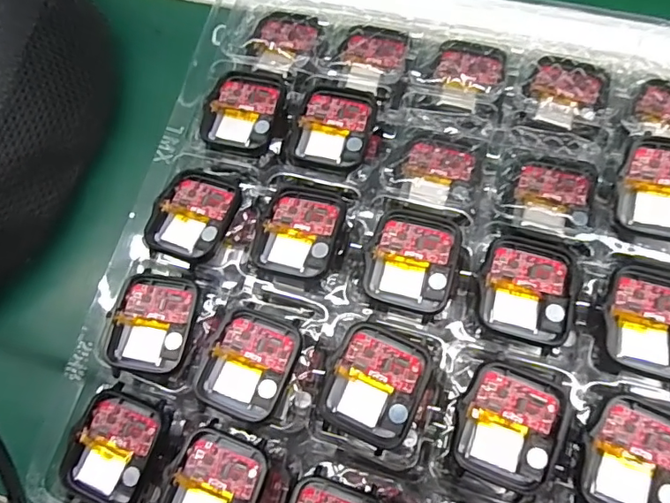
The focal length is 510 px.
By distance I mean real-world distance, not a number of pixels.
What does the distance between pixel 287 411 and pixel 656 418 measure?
0.143 meters

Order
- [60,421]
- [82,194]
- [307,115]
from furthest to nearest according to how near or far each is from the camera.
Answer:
1. [82,194]
2. [307,115]
3. [60,421]

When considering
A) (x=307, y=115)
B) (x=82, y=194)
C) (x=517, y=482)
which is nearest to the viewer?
(x=517, y=482)

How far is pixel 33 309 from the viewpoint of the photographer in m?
0.289

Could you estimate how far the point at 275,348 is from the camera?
217mm

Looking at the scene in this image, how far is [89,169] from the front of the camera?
288 mm

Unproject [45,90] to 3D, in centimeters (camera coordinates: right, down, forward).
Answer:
(-15.2, -8.4, 26.2)

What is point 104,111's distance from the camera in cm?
29.0

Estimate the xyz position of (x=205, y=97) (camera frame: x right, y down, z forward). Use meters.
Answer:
(-0.067, -0.079, 0.261)

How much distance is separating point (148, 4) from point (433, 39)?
184mm

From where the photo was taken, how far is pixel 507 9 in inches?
10.23

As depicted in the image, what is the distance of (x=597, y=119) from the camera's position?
0.805 feet

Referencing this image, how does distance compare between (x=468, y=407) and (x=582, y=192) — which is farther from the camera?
(x=582, y=192)

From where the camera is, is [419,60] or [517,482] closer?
[517,482]

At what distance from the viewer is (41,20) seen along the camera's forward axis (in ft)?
0.861

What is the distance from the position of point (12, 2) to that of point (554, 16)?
0.276m

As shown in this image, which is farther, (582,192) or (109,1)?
(109,1)

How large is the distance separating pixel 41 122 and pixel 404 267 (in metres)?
0.200

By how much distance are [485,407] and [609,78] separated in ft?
0.552

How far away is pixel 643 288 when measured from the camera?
214 mm

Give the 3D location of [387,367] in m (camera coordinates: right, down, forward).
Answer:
(0.021, 0.047, 0.208)

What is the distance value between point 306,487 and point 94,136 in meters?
0.218

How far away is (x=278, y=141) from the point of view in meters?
0.245
